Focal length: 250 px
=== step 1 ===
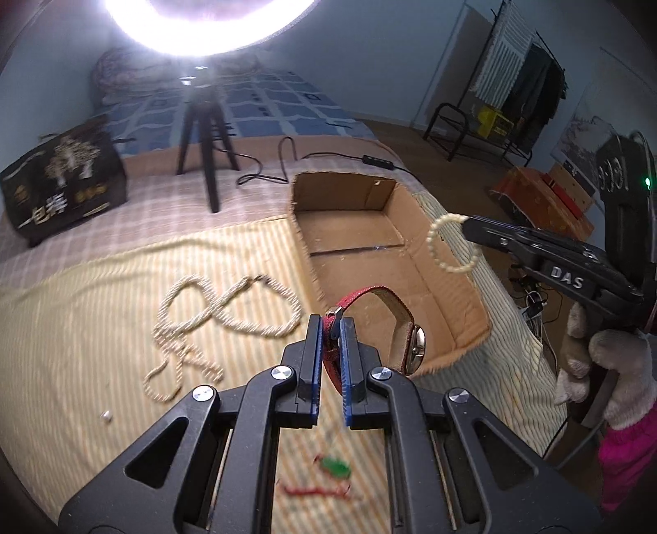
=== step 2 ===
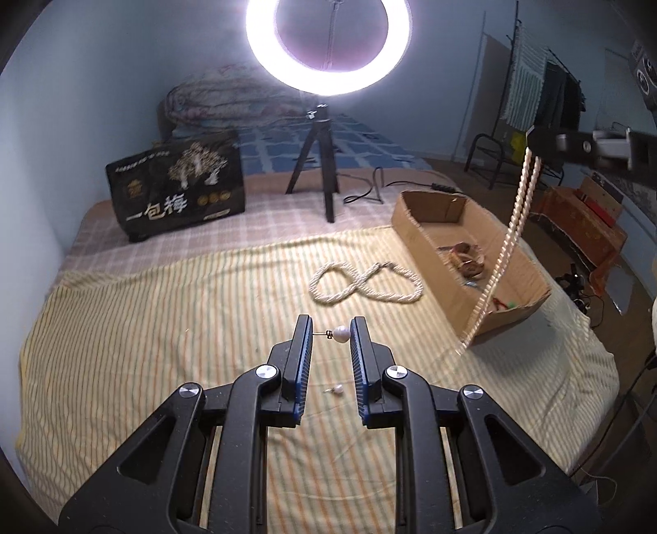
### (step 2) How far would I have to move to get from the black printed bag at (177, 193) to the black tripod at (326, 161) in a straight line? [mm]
257 mm

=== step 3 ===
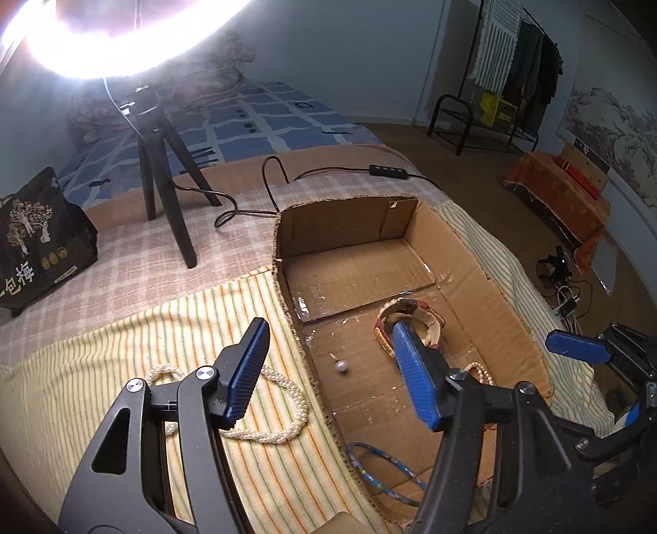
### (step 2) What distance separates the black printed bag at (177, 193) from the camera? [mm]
349 mm

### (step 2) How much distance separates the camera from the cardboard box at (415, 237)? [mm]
344 mm

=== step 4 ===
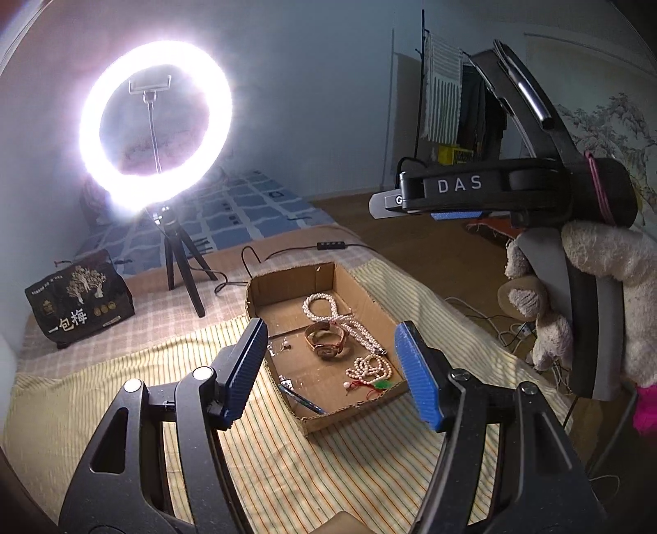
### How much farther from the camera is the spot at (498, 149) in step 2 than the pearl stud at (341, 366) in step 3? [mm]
1588 mm

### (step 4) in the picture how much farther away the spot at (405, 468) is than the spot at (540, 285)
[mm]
102 mm

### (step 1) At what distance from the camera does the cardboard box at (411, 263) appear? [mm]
337 mm

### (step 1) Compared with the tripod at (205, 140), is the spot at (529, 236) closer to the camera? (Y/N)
Y

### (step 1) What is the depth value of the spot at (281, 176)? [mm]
404 mm

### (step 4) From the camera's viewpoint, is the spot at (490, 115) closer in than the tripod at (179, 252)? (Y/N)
N

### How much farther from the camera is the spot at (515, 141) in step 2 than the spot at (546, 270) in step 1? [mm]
1469 mm

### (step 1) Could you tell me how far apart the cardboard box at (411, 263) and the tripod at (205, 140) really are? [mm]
325 mm

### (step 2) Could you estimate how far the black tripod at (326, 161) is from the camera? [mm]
406 mm

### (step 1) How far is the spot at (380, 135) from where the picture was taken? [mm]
1539 mm

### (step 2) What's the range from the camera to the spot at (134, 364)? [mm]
197 mm

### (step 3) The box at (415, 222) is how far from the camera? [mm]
280 mm

